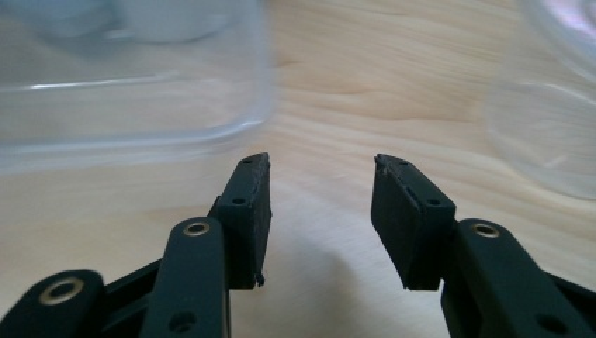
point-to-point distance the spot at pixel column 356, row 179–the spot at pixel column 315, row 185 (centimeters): 2.0
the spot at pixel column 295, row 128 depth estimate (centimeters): 16.3
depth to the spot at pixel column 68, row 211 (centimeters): 12.9
